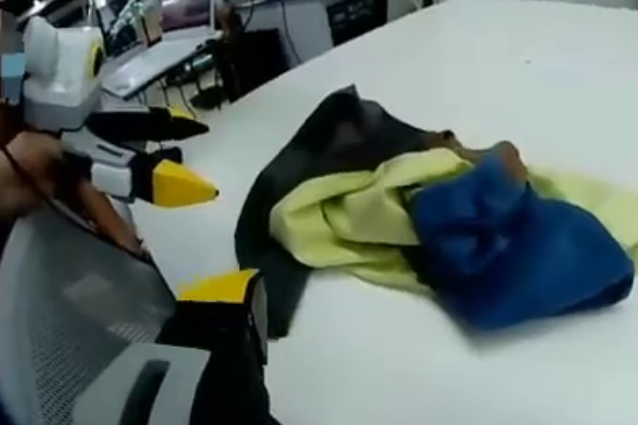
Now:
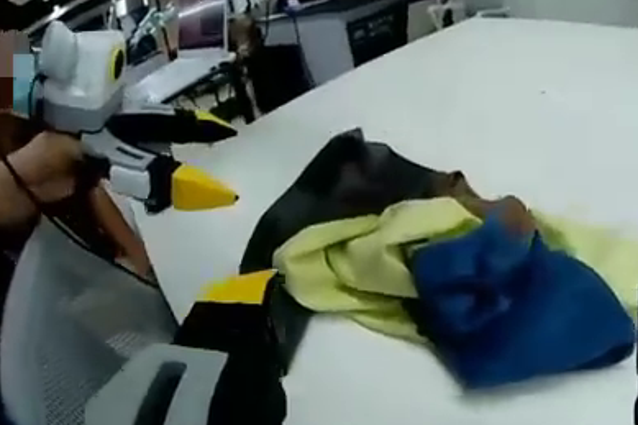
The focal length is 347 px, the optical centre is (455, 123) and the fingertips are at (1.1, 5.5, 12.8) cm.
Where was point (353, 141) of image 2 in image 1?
[348, 98]
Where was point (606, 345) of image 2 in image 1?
[603, 283]
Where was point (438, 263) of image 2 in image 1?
[437, 204]
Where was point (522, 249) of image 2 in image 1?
[517, 193]
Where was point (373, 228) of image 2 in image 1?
[368, 184]
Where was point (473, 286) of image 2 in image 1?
[474, 228]
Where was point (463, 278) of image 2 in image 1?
[463, 219]
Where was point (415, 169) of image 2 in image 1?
[407, 129]
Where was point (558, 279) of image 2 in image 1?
[553, 219]
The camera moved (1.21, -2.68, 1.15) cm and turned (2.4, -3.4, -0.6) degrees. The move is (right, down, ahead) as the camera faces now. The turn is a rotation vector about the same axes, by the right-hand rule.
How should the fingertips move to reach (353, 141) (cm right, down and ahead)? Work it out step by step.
Match in image 1: (348, 98)
Lens distortion: too large to triangulate
Depth ≈ 29.0 cm
Right of the camera ≈ -8.8 cm
Down from the camera ≈ 1.6 cm
Offset = (right, down, depth) − fingertips = (-8.8, 1.6, 29.0) − (1.1, 5.5, 12.8) = (-9.9, -3.9, 16.2) cm
Between the fingers? no
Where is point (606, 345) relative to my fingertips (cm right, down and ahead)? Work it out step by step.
Match in image 1: (603, 283)
Lens distortion: too large to triangulate
Depth ≈ 17.0 cm
Right of the camera ≈ 9.4 cm
Down from the camera ≈ 13.9 cm
Offset = (right, down, depth) − fingertips = (9.4, 13.9, 17.0) − (1.1, 5.5, 12.8) = (8.3, 8.4, 4.2) cm
Between the fingers? no
